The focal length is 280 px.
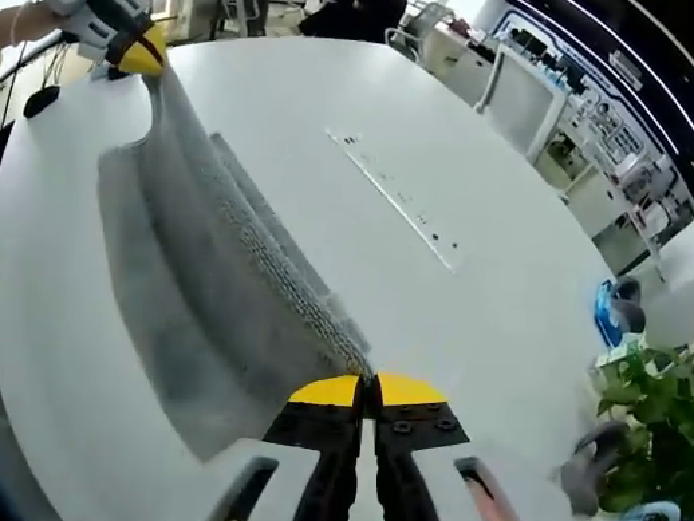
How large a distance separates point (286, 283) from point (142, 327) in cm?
16.4

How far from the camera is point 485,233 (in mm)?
413

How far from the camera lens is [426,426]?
0.07m

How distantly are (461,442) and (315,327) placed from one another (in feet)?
0.26

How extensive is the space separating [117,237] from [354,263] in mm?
256

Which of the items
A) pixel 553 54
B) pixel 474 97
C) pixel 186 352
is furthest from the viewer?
pixel 553 54

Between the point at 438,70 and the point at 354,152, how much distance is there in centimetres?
329.1

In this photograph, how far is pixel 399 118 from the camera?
511 millimetres

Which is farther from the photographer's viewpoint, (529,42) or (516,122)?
(529,42)

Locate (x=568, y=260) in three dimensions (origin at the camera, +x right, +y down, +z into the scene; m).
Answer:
(0.495, 0.005, 0.493)

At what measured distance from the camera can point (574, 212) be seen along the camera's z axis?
1822 millimetres

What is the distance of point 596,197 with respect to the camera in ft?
5.19

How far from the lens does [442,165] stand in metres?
0.47

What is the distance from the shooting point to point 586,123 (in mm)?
1810

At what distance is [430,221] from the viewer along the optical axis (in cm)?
37.9

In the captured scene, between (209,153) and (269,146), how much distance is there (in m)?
0.21

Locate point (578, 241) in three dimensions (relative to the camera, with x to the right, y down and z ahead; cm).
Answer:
(61.1, -4.3, 56.7)

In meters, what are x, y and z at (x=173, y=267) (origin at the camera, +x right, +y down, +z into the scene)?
(-0.153, 0.007, 0.216)

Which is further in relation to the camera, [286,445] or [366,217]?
[366,217]

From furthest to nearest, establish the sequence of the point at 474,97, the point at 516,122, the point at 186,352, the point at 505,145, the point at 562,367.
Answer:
the point at 474,97 > the point at 516,122 > the point at 505,145 > the point at 562,367 > the point at 186,352

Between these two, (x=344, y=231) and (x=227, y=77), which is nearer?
(x=344, y=231)

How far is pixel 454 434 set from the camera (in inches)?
2.61
